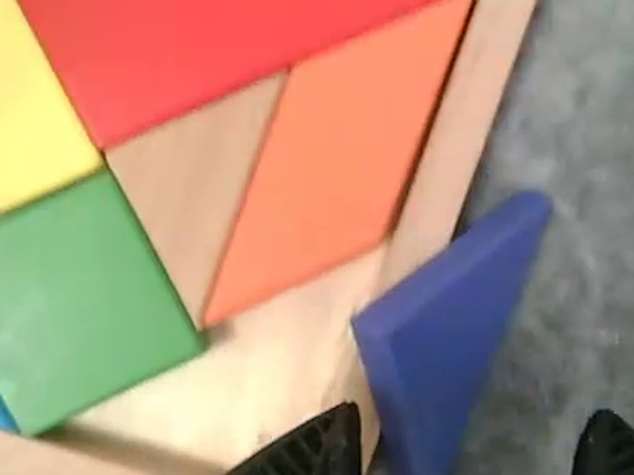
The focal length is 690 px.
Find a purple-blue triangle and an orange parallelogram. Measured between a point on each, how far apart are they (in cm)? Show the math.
Purple-blue triangle: pixel (430, 338), depth ≈ 12.8 cm
Orange parallelogram: pixel (349, 129), depth ≈ 13.0 cm
Difference in the image plane ≈ 4.2 cm
Depth difference = 13.0 - 12.8 = 0.2 cm
Straight-line distance = √(difference in the image plane² + depth difference²) = √(4.2² + 0.2²) = 4.2 cm
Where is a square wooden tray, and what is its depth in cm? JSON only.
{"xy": [283, 362], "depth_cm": 13.8}
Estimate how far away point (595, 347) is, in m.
0.15
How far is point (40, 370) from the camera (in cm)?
13.0
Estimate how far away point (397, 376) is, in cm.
12.5
